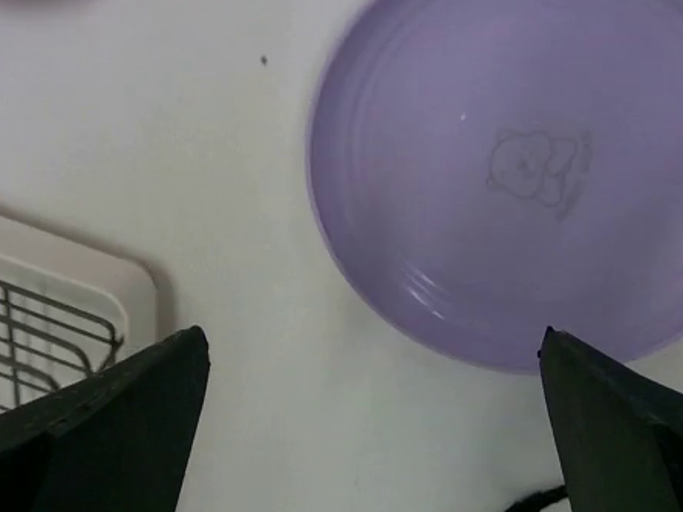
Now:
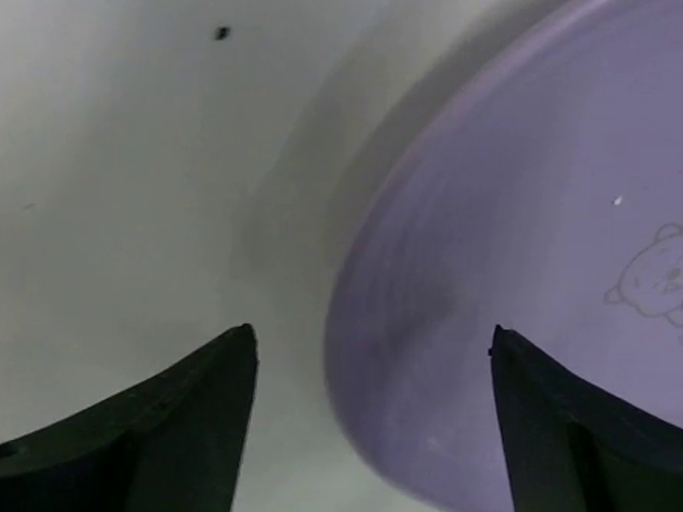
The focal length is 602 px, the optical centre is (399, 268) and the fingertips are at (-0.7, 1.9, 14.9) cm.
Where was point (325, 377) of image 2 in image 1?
[333, 255]
